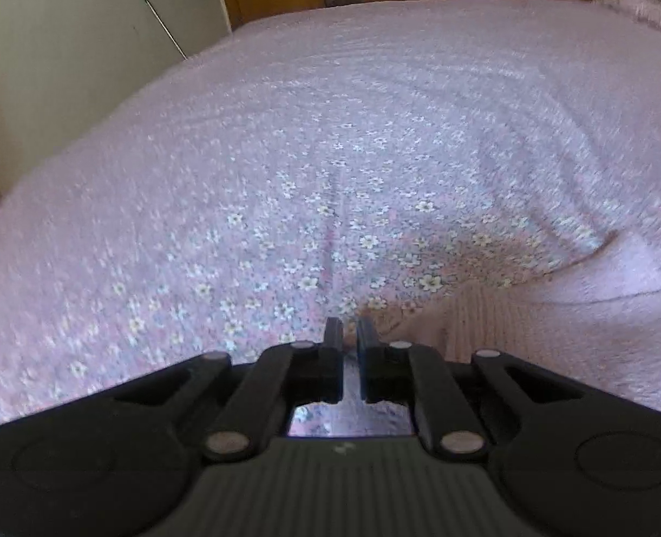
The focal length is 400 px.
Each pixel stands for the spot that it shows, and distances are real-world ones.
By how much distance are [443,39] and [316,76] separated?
10.09 inches

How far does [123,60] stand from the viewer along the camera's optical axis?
177.0 cm

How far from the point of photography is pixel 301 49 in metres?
0.682

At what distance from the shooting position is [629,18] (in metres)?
0.746

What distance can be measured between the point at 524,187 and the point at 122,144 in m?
0.495

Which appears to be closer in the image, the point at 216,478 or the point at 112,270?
the point at 216,478

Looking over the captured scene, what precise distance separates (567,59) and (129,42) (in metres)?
2.183

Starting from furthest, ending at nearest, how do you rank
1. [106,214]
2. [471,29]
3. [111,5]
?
1. [111,5]
2. [471,29]
3. [106,214]

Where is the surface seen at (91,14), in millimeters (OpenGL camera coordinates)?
(-1229, 1242, -1478)

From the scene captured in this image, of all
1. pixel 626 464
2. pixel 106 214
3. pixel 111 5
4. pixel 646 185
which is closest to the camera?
pixel 626 464

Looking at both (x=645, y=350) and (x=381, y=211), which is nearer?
(x=645, y=350)

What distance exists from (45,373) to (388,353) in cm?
23.4

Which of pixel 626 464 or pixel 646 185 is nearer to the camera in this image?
pixel 626 464

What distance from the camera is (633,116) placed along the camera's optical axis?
0.317 m

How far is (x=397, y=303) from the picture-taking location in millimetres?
209

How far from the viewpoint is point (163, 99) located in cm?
62.2

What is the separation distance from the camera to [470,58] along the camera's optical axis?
49.8cm

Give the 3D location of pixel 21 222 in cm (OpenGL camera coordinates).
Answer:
(-38.1, 4.8, -39.0)

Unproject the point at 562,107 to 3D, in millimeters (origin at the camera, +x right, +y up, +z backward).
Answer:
(241, 163, -347)

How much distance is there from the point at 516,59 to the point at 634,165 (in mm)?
303

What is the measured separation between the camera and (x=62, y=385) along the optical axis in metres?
0.204

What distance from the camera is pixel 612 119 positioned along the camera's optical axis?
0.318 m

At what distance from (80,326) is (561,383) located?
0.904 ft
